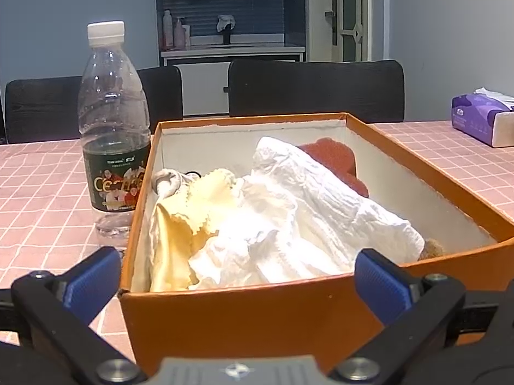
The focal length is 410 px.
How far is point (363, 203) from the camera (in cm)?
21.5
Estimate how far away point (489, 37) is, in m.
0.783
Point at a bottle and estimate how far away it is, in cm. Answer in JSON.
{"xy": [113, 110], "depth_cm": 33.1}
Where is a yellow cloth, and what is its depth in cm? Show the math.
Pixel: (189, 216)
Opposite edges: (153, 211), (207, 240)
Apparent size = √((207 - 153)² + (240 - 211)²) = 61 px
Actual size ≈ 3.7 cm
Depth = focal length × actual size / apparent size = 410 × 3.7 / 61 = 24.9 cm
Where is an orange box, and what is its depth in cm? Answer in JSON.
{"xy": [320, 317], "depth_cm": 16.8}
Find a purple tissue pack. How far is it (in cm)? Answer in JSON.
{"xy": [483, 118], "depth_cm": 70.2}
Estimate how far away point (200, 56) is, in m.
2.180
